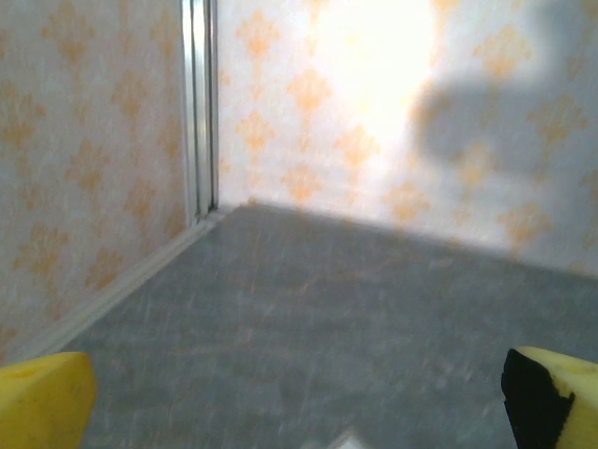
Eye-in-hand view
### What is the distance between the camera and pixel (68,332)? Round it.
33 cm

### Taking depth into account, what's the distance between pixel (162,209) and pixel (344,76)? Round it.
29 cm

### What depth would a depth sensor at the camera report for pixel (425,24)? Round it.
45 cm

